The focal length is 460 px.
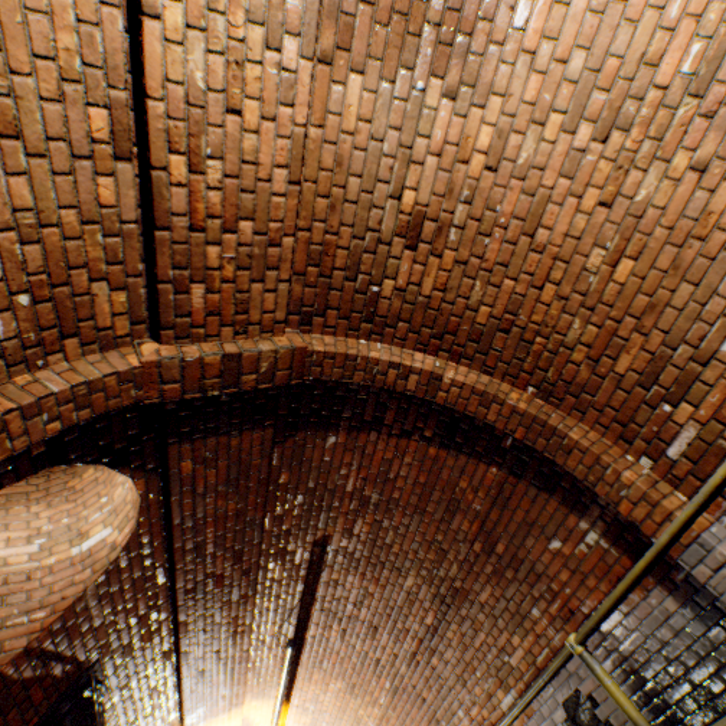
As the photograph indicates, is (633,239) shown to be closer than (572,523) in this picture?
Yes

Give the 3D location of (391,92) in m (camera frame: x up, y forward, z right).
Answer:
(1.58, 2.81, 0.18)

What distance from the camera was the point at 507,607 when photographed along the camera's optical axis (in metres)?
4.20

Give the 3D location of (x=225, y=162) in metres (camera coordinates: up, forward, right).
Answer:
(1.08, 2.63, -0.73)

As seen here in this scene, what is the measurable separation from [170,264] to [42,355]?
0.84 meters

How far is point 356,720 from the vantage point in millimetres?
6924

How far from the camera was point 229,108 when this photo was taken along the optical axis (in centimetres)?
251

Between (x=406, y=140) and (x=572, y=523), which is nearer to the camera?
(x=406, y=140)

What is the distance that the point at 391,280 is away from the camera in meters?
3.42

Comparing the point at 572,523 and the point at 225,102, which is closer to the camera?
the point at 225,102

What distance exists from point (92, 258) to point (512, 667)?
4895mm

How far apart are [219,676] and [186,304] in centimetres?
529

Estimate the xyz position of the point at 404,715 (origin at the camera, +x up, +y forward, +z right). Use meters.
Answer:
(-4.87, 6.07, 0.57)

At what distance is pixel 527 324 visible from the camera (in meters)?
3.29

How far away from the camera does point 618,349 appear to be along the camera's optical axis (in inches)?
117

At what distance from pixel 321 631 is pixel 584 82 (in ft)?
21.1

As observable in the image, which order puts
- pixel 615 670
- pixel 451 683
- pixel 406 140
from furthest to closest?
pixel 451 683
pixel 615 670
pixel 406 140

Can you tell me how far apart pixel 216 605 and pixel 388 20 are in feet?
17.4

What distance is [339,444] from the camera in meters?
4.27

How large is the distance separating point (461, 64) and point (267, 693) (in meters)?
8.25

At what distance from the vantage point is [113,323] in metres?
2.90

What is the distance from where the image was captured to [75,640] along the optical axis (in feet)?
12.8

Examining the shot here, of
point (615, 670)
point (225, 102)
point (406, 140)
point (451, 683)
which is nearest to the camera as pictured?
point (225, 102)
